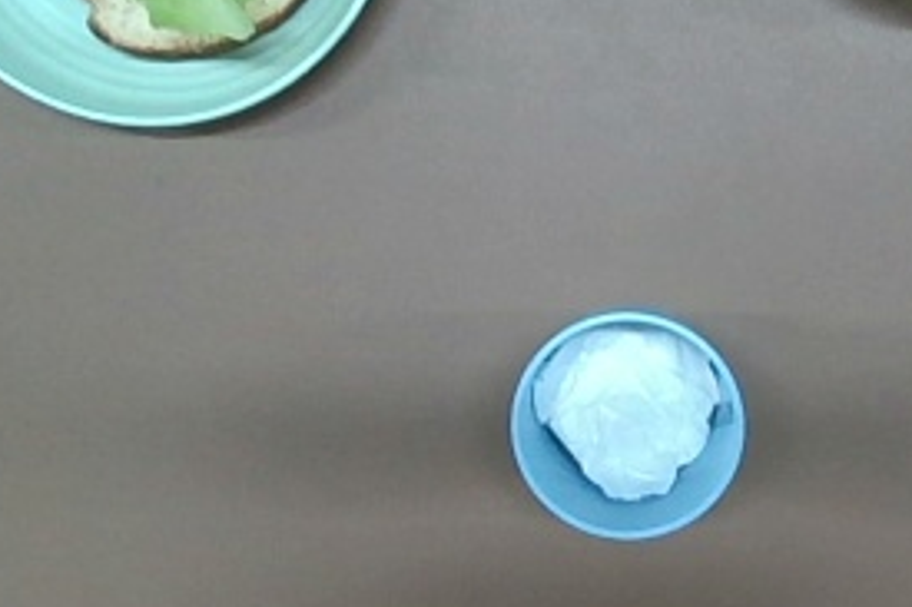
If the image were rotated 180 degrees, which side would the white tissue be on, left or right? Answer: left
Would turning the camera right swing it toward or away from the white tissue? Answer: toward
